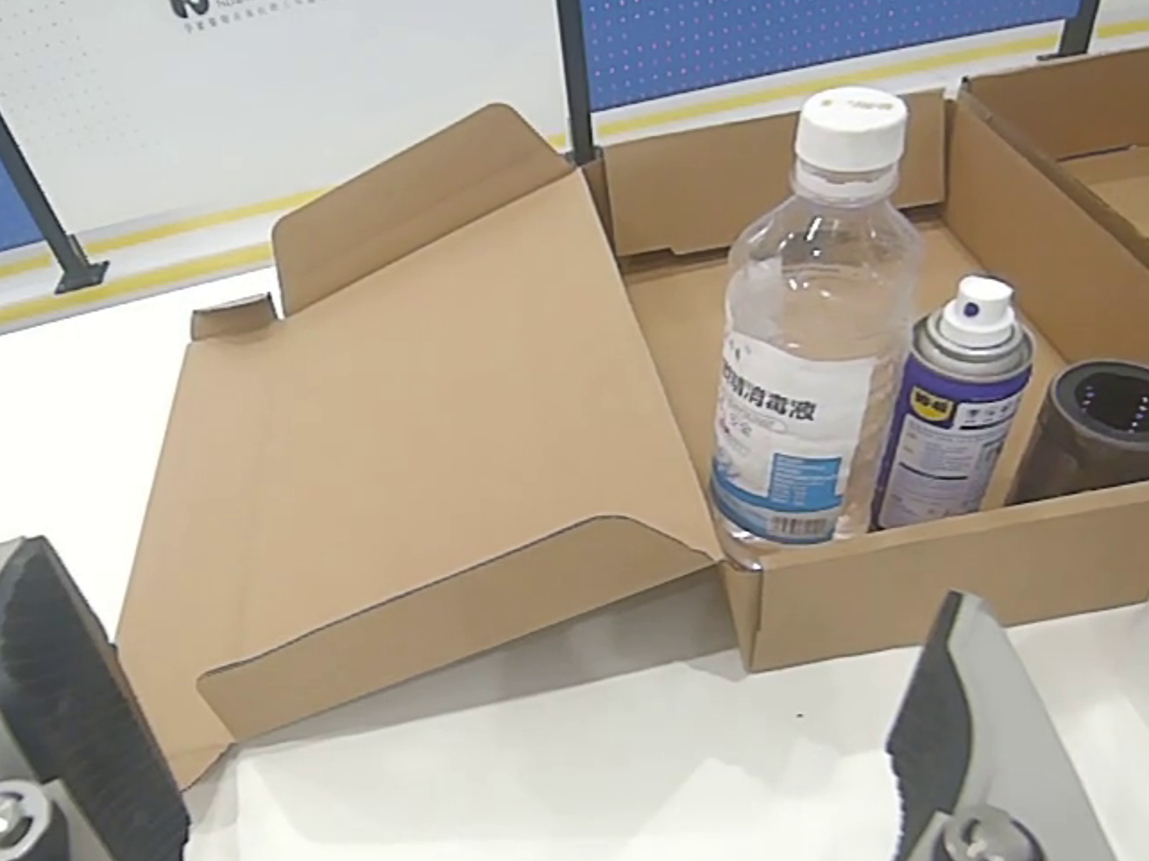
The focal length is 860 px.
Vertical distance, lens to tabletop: 30 cm
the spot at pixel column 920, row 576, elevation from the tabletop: 4 cm
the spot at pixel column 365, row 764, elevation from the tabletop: 0 cm
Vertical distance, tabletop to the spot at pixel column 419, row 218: 5 cm
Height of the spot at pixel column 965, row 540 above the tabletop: 6 cm
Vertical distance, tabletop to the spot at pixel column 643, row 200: 4 cm
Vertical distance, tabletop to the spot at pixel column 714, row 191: 4 cm
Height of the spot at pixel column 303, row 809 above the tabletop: 0 cm
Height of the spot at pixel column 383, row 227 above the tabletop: 5 cm
